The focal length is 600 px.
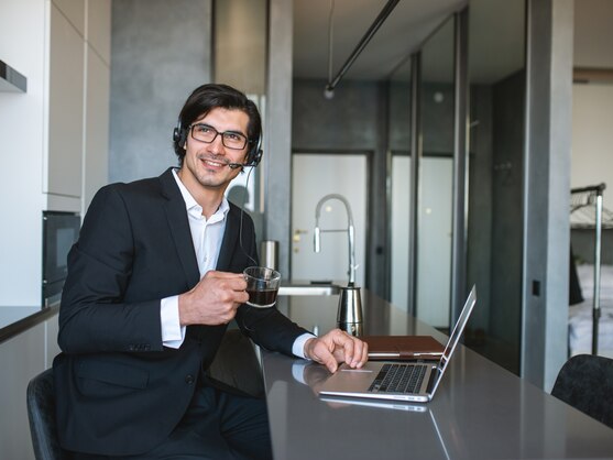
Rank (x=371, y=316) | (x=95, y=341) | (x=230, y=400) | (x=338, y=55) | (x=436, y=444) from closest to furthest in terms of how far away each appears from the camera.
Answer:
(x=436, y=444), (x=95, y=341), (x=230, y=400), (x=371, y=316), (x=338, y=55)

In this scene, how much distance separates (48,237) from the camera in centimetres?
275

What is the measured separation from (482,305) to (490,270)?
0.86 feet

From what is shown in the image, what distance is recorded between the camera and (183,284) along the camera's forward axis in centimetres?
152

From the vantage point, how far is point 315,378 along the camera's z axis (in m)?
1.42

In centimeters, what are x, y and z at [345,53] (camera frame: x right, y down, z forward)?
(39, -180, 609)

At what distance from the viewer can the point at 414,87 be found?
621 cm

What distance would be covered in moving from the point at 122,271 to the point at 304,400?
1.75ft

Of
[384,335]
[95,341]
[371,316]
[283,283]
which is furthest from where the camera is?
[283,283]

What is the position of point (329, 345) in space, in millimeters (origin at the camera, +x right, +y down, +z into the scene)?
(58, 291, 1513)

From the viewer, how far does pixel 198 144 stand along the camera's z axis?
1631 mm

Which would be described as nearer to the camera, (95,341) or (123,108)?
(95,341)

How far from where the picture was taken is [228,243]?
5.58 ft

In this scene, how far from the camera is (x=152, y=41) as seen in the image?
3964 mm

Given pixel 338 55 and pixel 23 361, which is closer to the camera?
pixel 23 361

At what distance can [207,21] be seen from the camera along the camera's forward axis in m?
3.97

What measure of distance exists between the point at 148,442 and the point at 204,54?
3.13 m

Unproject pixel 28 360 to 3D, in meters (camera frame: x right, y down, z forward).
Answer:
(-1.13, 0.53, 2.41)

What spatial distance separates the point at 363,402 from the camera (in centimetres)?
121

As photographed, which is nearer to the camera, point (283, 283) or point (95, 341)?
point (95, 341)

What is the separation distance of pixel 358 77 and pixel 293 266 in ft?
7.74

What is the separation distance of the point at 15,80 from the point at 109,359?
163cm

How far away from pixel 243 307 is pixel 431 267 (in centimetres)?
410
